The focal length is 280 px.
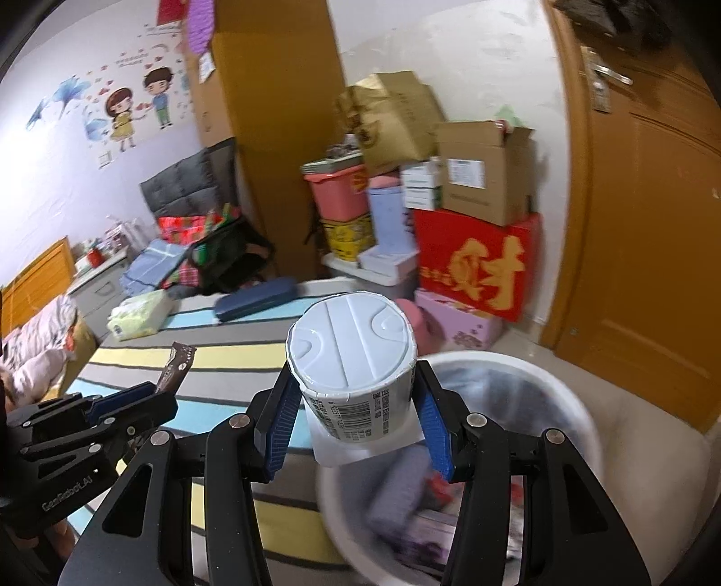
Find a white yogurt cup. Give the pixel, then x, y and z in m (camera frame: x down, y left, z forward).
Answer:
[354,361], at (0.020, 0.000, 0.089)

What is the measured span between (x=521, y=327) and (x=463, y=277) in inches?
12.77

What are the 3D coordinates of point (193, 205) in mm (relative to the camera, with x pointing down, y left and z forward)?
(-327, 559, 811)

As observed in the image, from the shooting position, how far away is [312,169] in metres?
0.959

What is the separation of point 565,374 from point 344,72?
4.888 ft

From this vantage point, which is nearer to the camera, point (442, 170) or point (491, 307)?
point (442, 170)

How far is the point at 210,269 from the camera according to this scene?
0.749m

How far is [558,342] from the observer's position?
755 millimetres

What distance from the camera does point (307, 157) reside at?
1.018 meters

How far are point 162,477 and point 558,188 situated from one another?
0.885 m

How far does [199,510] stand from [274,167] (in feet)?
3.504

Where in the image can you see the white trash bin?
[581,415]

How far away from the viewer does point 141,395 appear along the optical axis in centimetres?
12.4

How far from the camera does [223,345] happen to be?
363 millimetres

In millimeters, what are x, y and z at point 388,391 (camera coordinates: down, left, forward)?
(30, -11, 86)

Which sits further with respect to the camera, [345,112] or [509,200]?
[345,112]

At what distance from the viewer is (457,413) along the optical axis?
0.076 meters

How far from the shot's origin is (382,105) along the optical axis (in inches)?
25.21

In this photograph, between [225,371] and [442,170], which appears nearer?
[225,371]
